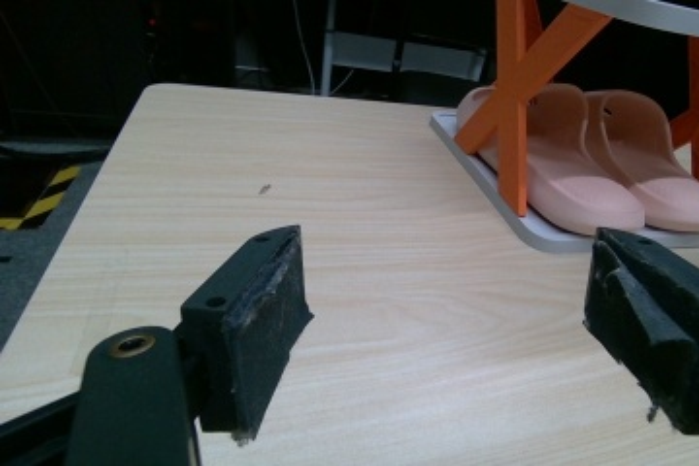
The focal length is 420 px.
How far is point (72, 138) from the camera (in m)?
1.33
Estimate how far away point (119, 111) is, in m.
1.33
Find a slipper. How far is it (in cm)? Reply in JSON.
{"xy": [630, 150], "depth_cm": 41.2}
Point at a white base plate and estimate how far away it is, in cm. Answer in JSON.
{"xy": [540, 235], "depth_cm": 32.0}
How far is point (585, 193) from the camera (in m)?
0.33
